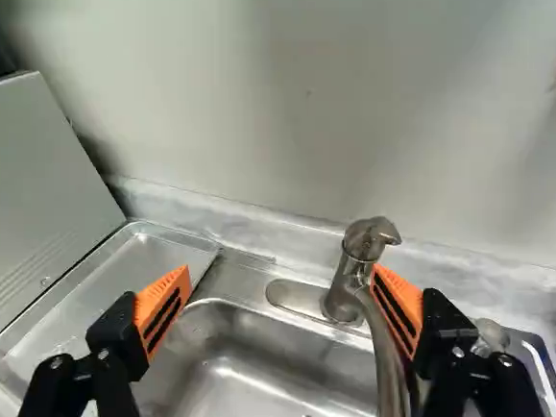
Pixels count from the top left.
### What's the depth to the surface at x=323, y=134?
I'd estimate 323 millimeters.

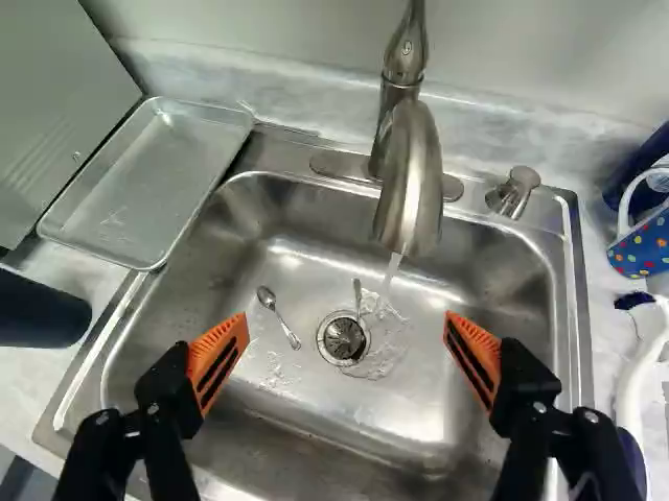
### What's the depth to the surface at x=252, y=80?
I'd estimate 422 millimeters.

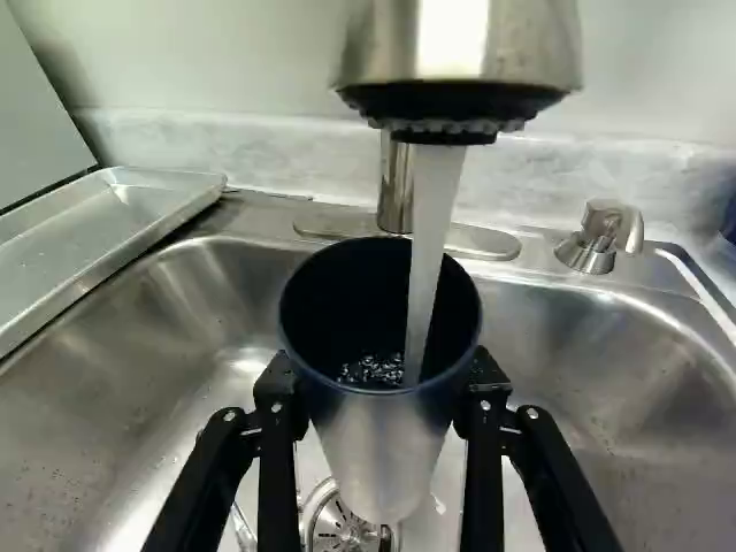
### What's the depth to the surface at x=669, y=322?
I'd estimate 236 millimeters.

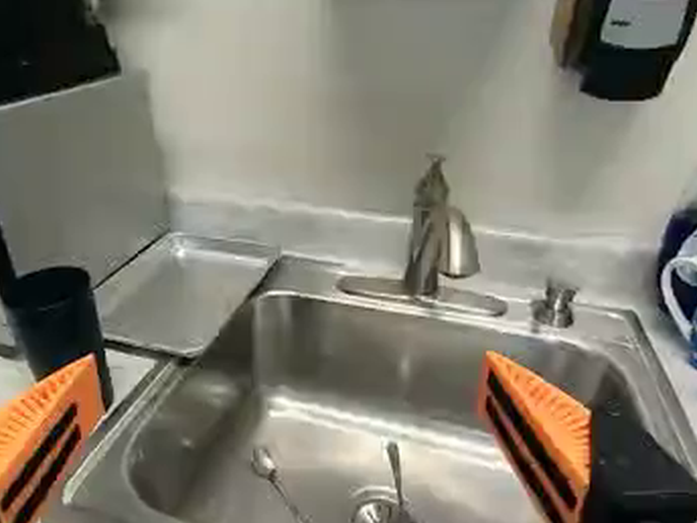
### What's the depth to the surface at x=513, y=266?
I'd estimate 833 millimeters.

